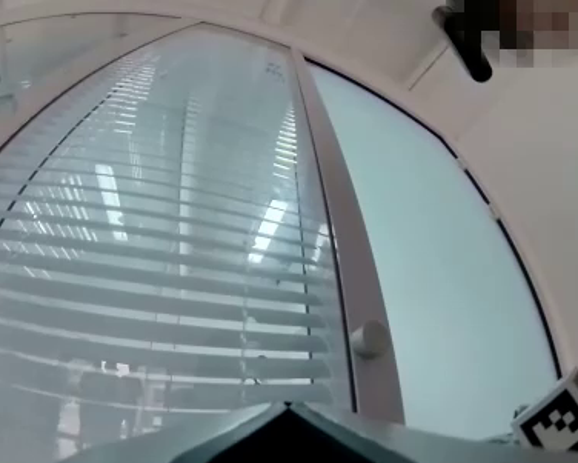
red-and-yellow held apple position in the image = Can't see any red-and-yellow held apple.
larger camera distance the surface at (478, 345) or the surface at (97, 343) = The surface at (478, 345).
Euclidean distance the surface at (239, 117) to the surface at (452, 222) = 0.563 m.
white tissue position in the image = White tissue not visible.
small round knob position in the image = (369, 343)
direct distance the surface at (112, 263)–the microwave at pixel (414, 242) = Microwave not found.
